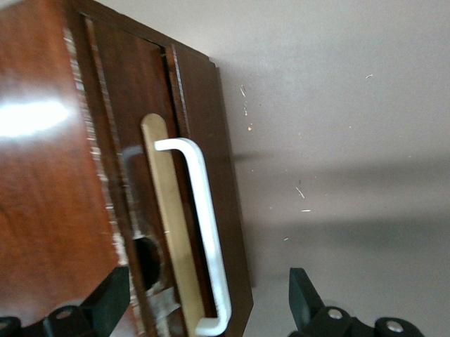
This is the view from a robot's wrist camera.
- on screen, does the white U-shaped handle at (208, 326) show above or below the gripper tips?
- Below.
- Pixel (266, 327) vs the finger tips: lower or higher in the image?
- Lower.
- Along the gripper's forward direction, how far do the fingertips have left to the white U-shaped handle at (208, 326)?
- 5 cm.
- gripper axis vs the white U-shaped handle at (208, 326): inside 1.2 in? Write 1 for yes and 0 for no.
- 0
